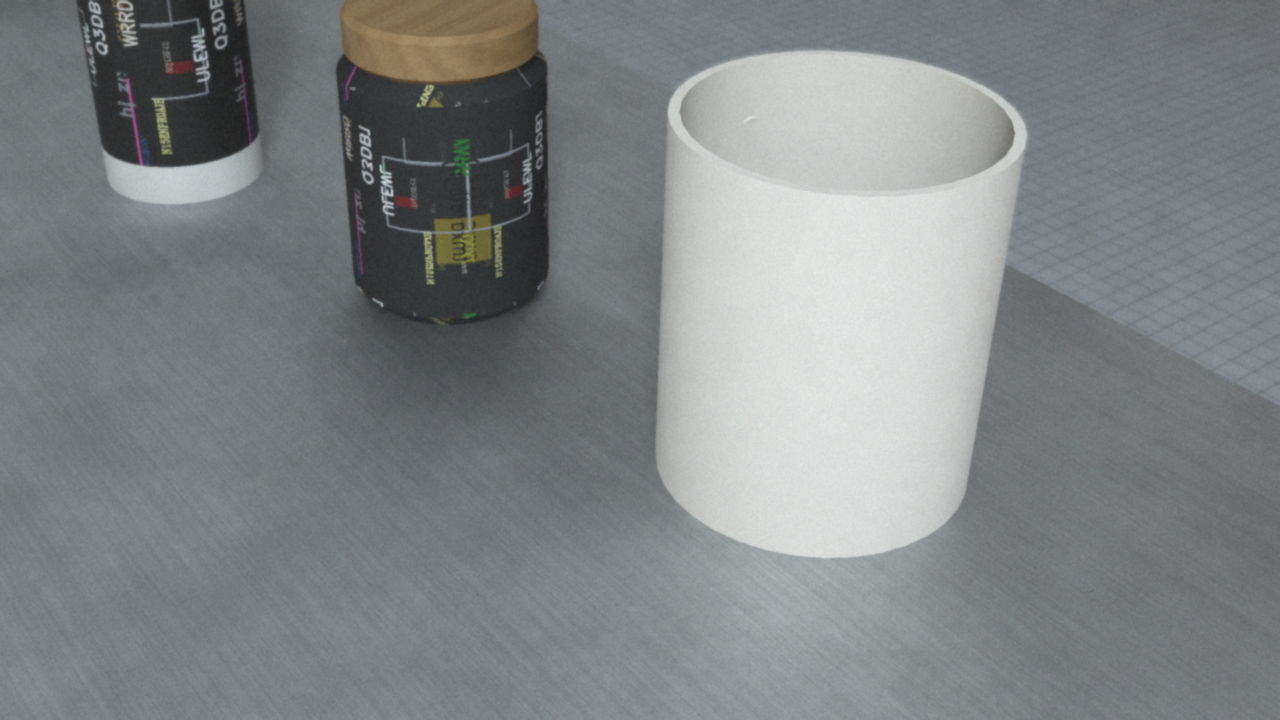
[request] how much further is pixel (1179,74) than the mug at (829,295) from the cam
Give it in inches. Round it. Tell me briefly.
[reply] Approximately 80in.
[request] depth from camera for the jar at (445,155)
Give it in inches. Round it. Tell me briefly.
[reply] 18in or so.
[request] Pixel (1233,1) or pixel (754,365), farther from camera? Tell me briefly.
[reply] Pixel (1233,1).
